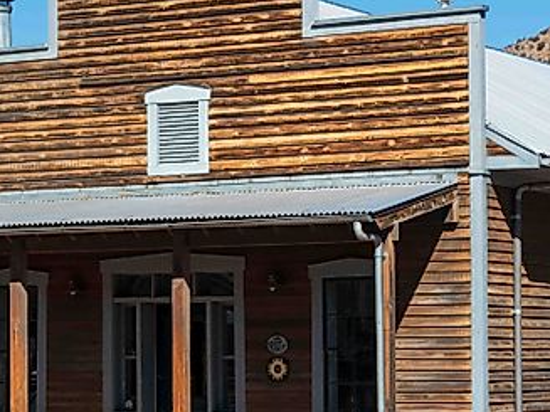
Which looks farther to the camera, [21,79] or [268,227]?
[21,79]

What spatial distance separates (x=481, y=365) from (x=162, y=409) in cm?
430

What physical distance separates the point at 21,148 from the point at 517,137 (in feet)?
20.5

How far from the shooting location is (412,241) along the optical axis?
2076 cm

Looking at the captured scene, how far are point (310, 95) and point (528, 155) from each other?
271cm

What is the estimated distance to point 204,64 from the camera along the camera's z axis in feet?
72.7

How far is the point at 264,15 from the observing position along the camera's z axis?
860 inches

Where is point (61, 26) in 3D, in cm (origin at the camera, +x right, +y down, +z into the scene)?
(-258, -217, 2303)

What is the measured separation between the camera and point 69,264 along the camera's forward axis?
23.0 meters

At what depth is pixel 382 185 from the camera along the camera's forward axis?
69.1ft

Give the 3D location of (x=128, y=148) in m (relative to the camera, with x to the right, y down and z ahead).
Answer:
(-1.73, -0.68, 22.65)

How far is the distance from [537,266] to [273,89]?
3.60 meters

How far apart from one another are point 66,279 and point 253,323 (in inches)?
101

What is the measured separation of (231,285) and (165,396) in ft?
5.52

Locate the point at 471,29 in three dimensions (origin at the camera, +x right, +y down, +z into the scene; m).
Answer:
(2.11, -1.90, 20.55)

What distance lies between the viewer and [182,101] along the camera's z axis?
22255 millimetres

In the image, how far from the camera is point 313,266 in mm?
21431

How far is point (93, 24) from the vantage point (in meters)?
22.8

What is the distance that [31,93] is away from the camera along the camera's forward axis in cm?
2321
